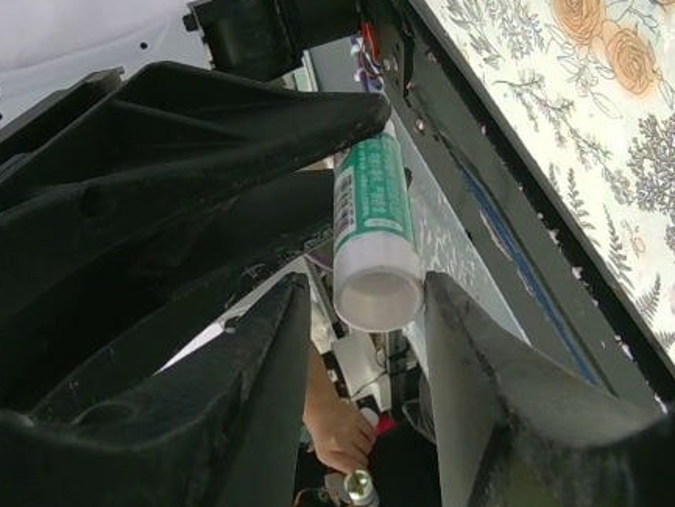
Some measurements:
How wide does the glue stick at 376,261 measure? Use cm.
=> approx. 1.9 cm
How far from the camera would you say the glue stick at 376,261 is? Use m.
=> approx. 0.144 m
